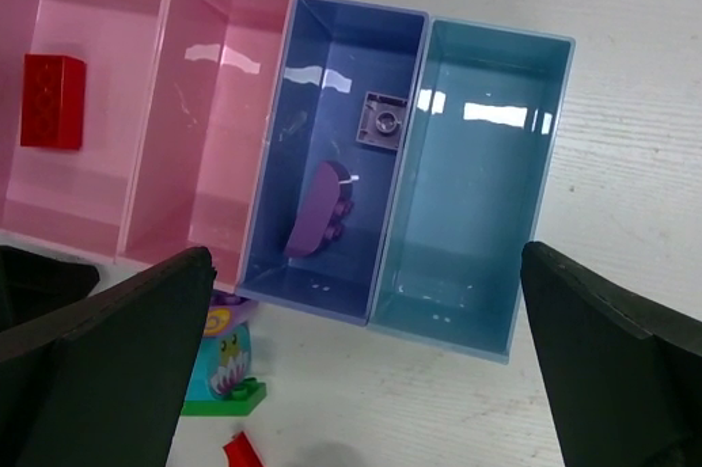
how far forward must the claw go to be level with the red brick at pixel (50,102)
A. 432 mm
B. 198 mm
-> B
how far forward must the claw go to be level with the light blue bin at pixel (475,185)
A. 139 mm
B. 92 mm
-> A
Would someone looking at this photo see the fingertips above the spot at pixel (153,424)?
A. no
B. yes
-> B
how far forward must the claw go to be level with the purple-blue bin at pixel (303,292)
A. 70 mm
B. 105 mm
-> A
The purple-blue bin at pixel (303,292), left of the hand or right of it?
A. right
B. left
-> B
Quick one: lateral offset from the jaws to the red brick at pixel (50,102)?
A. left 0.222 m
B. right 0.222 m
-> A
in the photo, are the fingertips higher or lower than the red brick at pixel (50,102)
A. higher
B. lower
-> B
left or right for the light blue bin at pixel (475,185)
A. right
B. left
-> A
